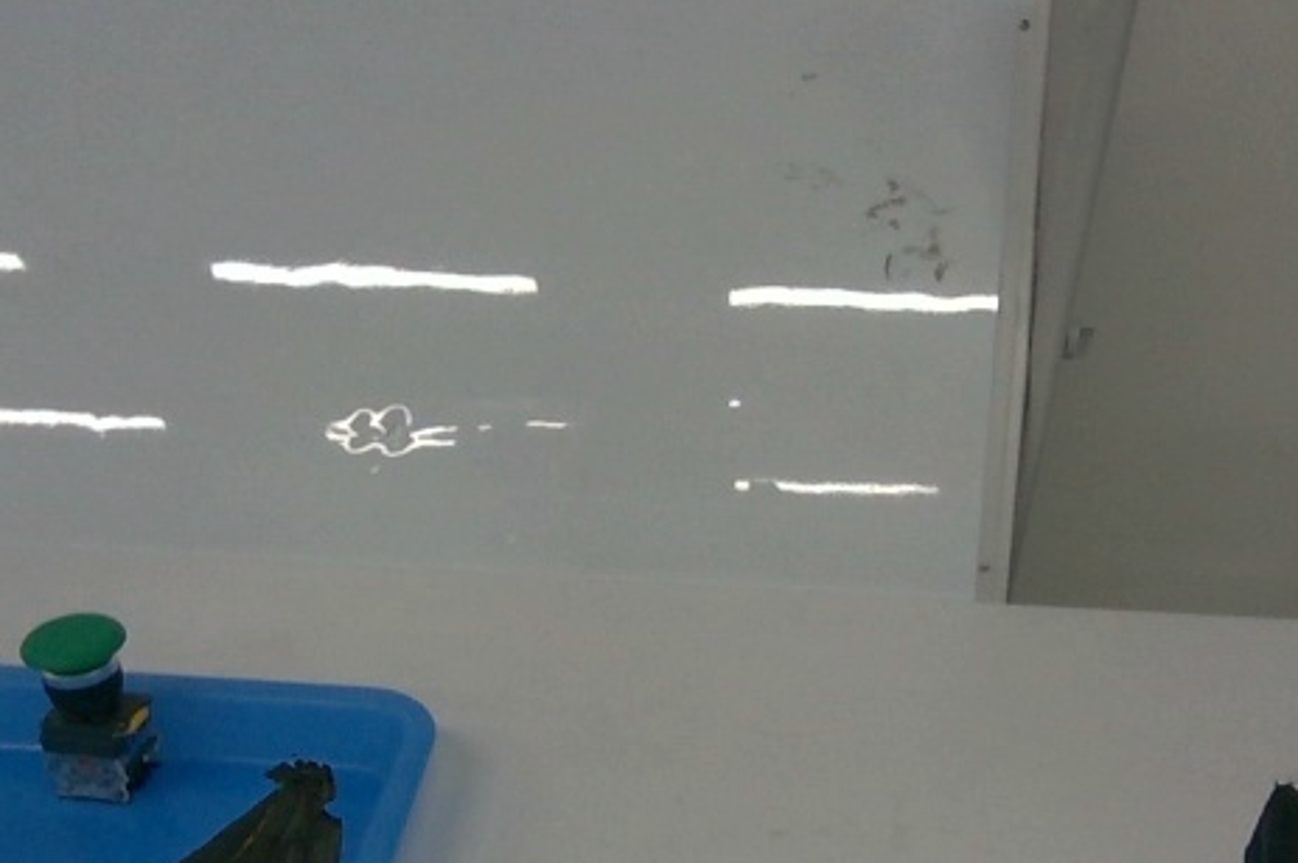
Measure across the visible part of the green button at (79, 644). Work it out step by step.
Physical span ≈ 3.9 cm
Opposite edges: (21, 644), (121, 644)
Span in the image = 121 - 21 = 100 px
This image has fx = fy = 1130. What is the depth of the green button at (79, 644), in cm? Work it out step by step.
Distance = focal length · physical span / span in the image = 1130 · 3.9 / 100 = 44.1 cm
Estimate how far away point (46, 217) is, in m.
0.647
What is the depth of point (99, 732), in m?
0.453
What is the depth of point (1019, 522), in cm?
68.3
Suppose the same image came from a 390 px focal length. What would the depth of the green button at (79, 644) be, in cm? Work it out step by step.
Distance = focal length · physical span / span in the image = 390 · 3.9 / 100 = 15.2 cm
